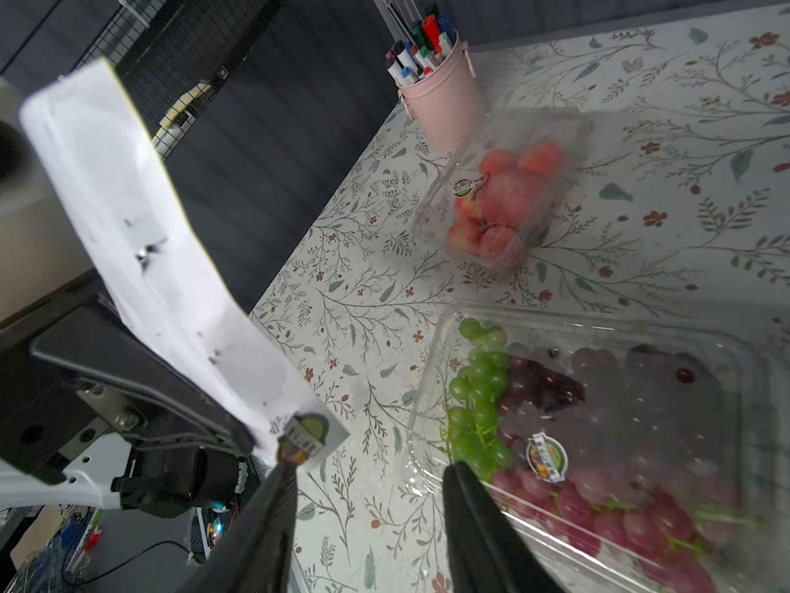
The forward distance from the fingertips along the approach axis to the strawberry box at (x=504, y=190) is 27 centimetres.
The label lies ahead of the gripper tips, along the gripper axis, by 7 centimetres.
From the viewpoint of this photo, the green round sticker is 11 centimetres away.
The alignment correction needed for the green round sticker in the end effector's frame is 2 centimetres to the left and 0 centimetres up.
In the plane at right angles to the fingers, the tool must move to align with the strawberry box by 13 centimetres to the right and 3 centimetres up.
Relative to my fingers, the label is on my right.
